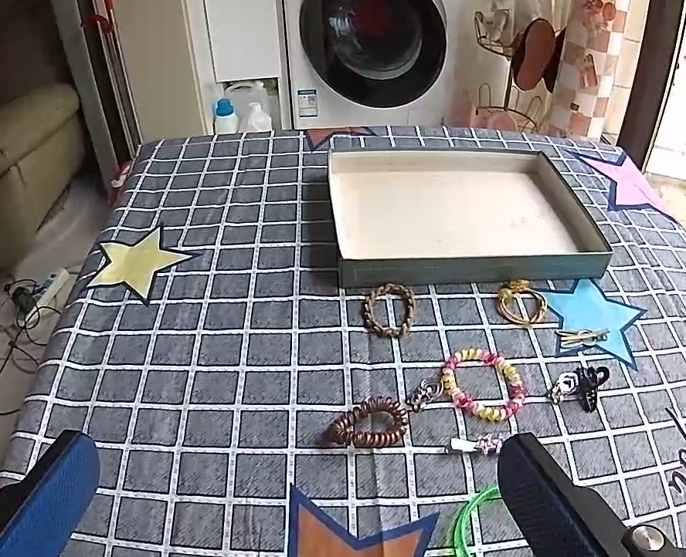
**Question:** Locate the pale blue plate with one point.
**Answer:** There isn't a pale blue plate in this view.

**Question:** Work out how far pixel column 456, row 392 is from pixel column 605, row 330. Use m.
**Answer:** Taking depth into account, pixel column 456, row 392 and pixel column 605, row 330 are 0.170 meters apart.

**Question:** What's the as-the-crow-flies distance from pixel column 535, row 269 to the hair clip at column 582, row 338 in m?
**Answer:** Taking depth into account, pixel column 535, row 269 and the hair clip at column 582, row 338 are 0.084 meters apart.

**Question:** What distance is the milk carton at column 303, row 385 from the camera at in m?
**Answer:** I can't find the milk carton in this picture.

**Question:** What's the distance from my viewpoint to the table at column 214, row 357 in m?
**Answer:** From where the picture was taken, the table at column 214, row 357 is about 0.387 meters away.

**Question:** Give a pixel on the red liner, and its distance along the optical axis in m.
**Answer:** I don't see a red liner.

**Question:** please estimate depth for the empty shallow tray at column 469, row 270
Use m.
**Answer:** From the lens, the empty shallow tray at column 469, row 270 is about 0.442 meters away.

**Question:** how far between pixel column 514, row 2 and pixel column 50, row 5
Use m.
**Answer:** Taking depth into account, pixel column 514, row 2 and pixel column 50, row 5 are 1.451 meters apart.

